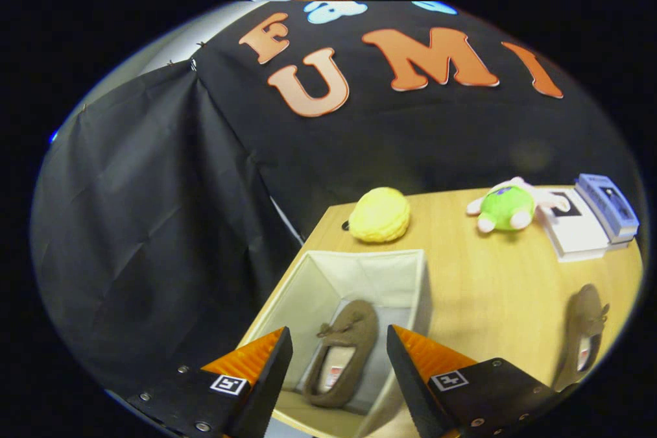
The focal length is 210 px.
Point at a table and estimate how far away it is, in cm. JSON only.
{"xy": [488, 292], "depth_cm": 31.5}
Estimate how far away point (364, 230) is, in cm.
50.2
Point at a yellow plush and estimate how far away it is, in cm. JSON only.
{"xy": [379, 214], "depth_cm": 48.5}
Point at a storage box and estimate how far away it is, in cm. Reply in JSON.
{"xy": [365, 273], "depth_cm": 30.6}
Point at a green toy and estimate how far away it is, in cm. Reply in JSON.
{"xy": [507, 206], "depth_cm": 32.7}
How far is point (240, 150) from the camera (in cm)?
80.4
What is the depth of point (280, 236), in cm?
102.0
